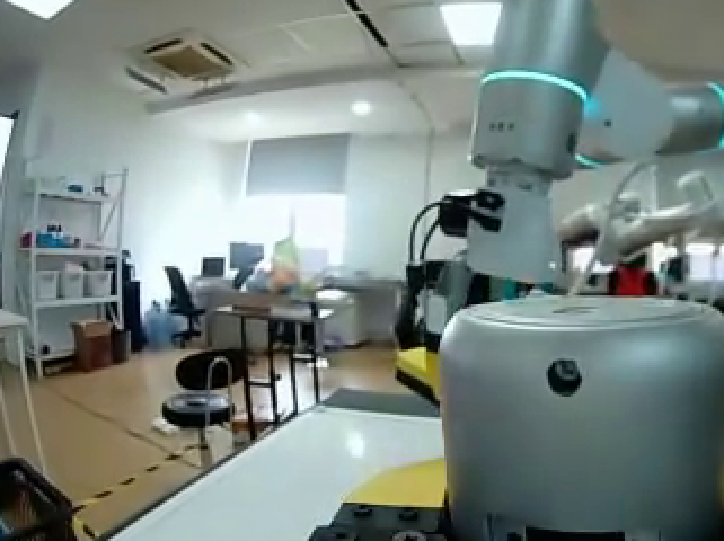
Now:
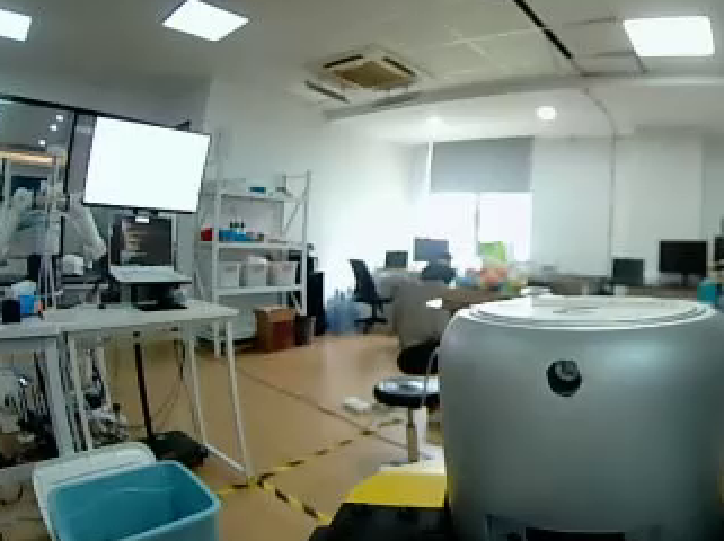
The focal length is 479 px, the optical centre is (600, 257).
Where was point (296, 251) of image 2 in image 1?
[112, 258]
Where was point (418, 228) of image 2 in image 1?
[234, 233]
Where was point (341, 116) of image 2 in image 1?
[162, 109]
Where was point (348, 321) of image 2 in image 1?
[166, 335]
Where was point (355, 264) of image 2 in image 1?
[170, 272]
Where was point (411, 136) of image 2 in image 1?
[230, 132]
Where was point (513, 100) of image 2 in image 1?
[329, 93]
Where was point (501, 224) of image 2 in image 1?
[316, 227]
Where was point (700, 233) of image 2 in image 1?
hidden
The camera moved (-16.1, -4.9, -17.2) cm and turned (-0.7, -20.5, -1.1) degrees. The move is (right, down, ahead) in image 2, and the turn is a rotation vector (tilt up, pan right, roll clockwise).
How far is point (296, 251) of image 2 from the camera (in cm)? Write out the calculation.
In image 1: (112, 258)
Lens distortion: too large to triangulate
Depth ≈ 429.4 cm
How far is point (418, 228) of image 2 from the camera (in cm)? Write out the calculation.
In image 1: (234, 233)
Lens distortion: too large to triangulate
Depth ≈ 559.6 cm
